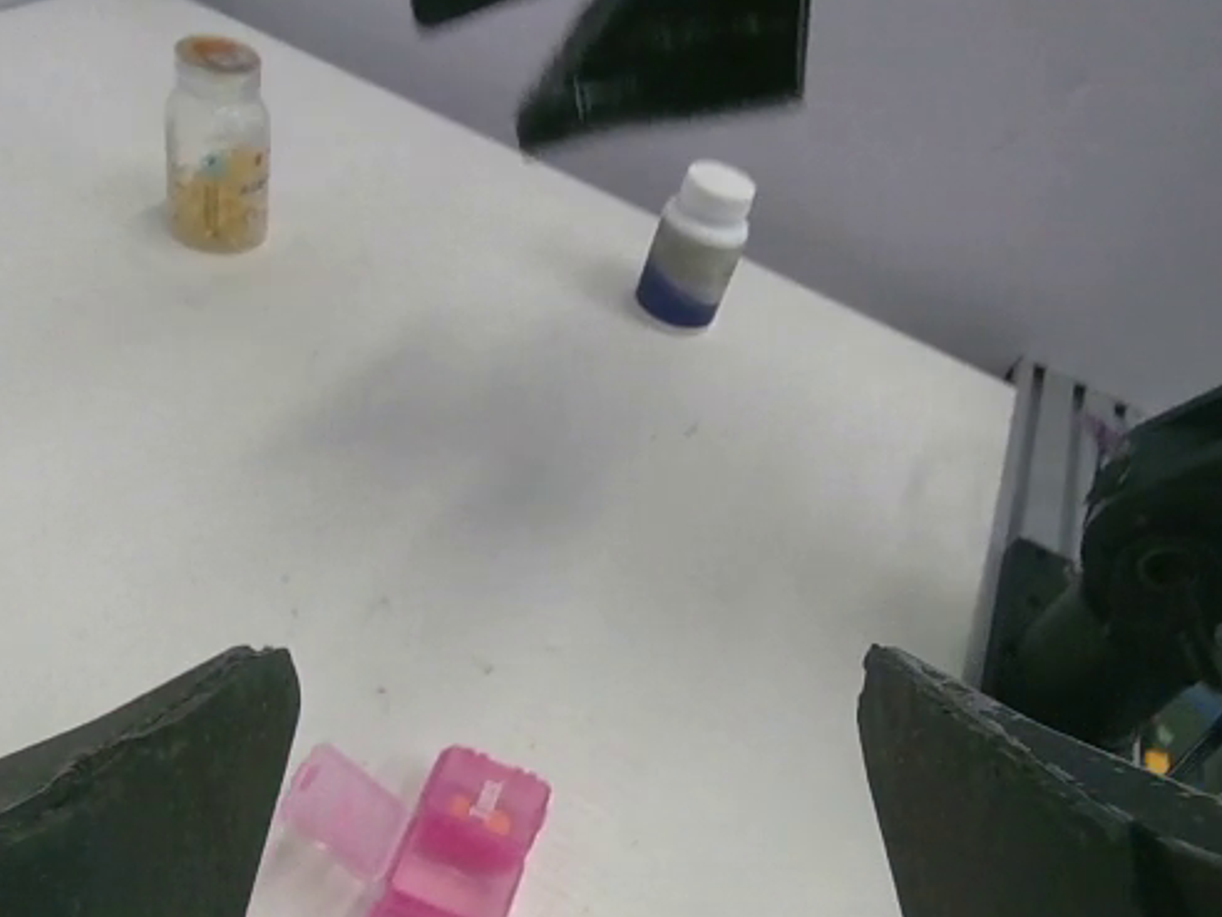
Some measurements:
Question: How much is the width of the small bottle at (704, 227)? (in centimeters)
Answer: That'd be about 4.7 cm.

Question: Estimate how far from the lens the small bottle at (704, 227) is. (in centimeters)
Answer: Estimated at 52.7 cm.

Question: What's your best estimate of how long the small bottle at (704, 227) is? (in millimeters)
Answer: I'd say 91 mm.

